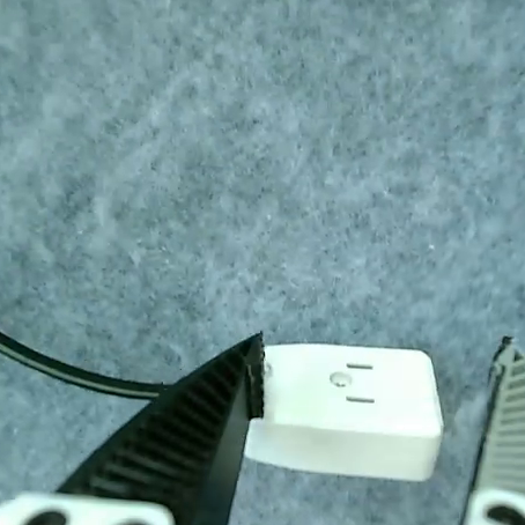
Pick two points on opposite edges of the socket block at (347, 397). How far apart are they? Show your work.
True size ≈ 3.3 cm
Edge pixels: (341, 474), (352, 345)
Size in the image = √((352 - 341)² + (474 - 345)²) = 129 px
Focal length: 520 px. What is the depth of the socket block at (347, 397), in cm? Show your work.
Distance from the camera = focal length · true size / size in the image = 520 · 3.3 / 129 = 13.3 cm
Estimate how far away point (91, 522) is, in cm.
7.2
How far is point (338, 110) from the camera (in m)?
0.13
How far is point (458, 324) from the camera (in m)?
0.14
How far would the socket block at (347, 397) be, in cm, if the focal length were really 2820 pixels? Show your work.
Distance from the camera = focal length · true size / size in the image = 2820 · 3.3 / 129 = 72.1 cm
